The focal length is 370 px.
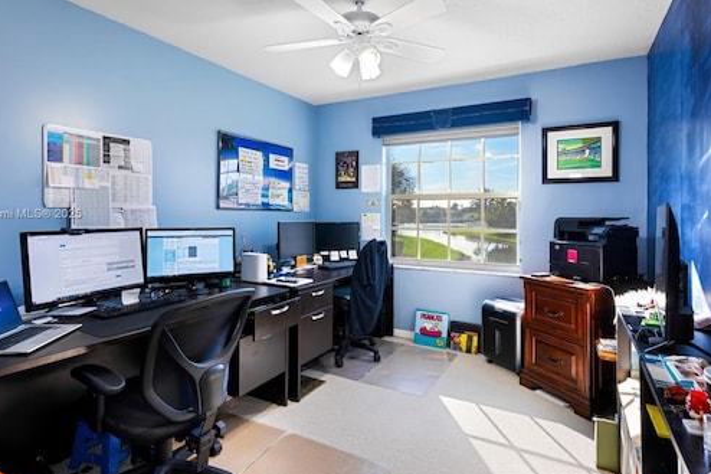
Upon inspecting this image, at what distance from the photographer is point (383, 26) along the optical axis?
2040 mm

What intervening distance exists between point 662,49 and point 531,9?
0.95 m

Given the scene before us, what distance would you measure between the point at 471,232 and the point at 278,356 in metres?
2.25

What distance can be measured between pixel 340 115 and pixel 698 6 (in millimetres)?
3167

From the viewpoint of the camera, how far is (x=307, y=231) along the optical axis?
3839mm

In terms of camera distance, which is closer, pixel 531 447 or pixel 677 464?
pixel 677 464

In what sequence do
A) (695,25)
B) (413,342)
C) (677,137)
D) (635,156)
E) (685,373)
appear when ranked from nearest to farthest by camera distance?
1. (685,373)
2. (695,25)
3. (677,137)
4. (635,156)
5. (413,342)

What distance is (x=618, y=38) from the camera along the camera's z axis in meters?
2.61

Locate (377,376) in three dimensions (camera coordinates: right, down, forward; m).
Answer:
(0.18, 1.12, 3.10)

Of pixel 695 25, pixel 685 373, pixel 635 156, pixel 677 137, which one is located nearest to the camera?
pixel 685 373

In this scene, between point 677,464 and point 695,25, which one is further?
point 695,25

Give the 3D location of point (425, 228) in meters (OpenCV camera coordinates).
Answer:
(0.75, -0.10, 4.04)

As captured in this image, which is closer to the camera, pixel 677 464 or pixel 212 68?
pixel 677 464

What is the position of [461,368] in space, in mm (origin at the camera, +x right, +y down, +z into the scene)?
(901, 1106, 3262)

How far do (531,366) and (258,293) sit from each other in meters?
2.12

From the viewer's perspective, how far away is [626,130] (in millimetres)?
2974

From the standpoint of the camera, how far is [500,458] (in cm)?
212

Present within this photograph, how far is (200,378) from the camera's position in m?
1.62

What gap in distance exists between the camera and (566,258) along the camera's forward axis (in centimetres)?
277

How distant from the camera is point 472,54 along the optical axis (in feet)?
9.52

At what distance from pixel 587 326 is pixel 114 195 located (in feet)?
10.5

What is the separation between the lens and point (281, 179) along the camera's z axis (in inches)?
153

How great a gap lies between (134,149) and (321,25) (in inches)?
60.0
